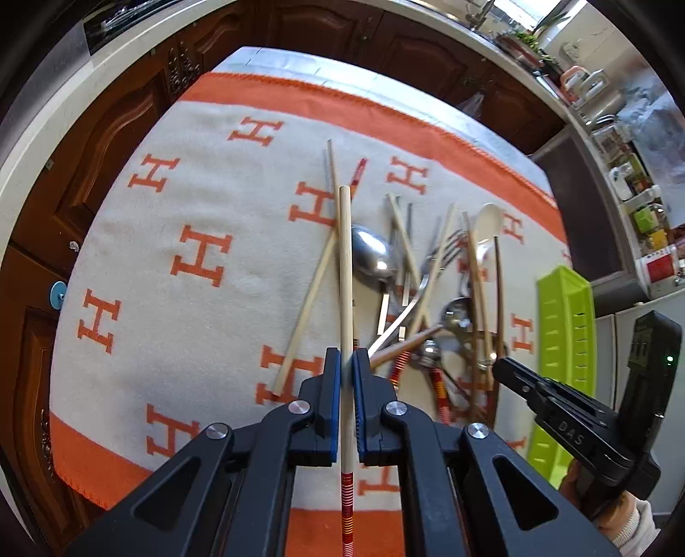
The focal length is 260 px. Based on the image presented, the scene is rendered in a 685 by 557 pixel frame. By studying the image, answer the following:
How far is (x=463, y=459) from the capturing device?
0.200 ft

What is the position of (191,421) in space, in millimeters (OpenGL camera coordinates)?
(-111, -97, -156)

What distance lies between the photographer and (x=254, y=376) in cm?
17.9

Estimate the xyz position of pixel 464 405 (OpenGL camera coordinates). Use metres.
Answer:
(0.118, -0.109, -0.216)

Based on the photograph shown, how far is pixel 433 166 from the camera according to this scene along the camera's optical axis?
11.28 inches

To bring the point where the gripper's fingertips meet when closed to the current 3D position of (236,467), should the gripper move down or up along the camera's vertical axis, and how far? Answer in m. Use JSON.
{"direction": "down", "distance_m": 0.019}

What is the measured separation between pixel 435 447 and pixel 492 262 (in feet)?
0.893

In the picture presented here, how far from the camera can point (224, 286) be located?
0.189 m

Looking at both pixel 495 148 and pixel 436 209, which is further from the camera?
pixel 495 148

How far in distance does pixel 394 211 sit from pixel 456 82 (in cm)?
76.2

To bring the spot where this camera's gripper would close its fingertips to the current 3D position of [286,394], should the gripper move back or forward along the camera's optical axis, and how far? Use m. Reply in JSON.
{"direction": "forward", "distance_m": 0.051}

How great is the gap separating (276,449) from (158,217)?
0.218 metres

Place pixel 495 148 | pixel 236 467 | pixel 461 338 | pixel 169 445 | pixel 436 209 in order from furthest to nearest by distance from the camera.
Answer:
pixel 495 148 > pixel 436 209 > pixel 461 338 > pixel 169 445 > pixel 236 467

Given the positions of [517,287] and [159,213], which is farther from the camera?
[517,287]

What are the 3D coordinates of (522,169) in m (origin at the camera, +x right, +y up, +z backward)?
(0.348, 0.233, -0.378)

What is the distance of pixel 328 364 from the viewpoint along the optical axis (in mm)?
108

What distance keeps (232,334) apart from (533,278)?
36.6 cm

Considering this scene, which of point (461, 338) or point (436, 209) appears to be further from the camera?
point (436, 209)

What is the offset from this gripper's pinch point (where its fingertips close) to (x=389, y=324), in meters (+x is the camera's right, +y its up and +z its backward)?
(0.041, 0.007, -0.086)

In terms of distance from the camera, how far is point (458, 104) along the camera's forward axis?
671mm

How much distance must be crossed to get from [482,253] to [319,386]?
0.814ft

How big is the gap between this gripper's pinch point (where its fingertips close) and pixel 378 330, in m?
0.087

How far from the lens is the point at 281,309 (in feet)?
0.647

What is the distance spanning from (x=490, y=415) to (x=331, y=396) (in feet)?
0.691

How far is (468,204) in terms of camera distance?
28.7cm

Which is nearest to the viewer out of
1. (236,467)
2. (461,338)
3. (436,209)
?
(236,467)

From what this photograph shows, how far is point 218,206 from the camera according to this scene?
0.204 meters
